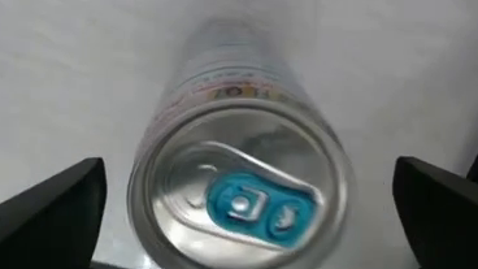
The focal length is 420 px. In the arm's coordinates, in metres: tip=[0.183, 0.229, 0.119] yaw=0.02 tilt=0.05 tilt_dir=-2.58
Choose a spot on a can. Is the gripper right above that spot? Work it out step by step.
Can: pixel (240, 176)
Spot straight below the gripper: (256, 177)
Offset right in the image ≈ -0.005 m
Offset up in the image ≈ 0.010 m
Image right, in the arm's axes = (cos(yaw), sin(yaw)) = (cos(0.02), sin(0.02)) = (1.000, 0.020)
Image up, in the arm's axes = (-sin(yaw), cos(yaw)) = (-0.020, 1.000)
Move = offset right * image right + offset up * image up = -0.005 * (1.000, 0.020) + 0.010 * (-0.020, 1.000) = (-0.005, 0.010) m
New position = tip + move = (0.183, 0.229) + (-0.005, 0.010) = (0.178, 0.239) m
Distance to move = sqrt((-0.005)^2 + 0.010^2) = 0.011 m
Lined up (within 0.02 m)? 0.011 < 0.02, so yes
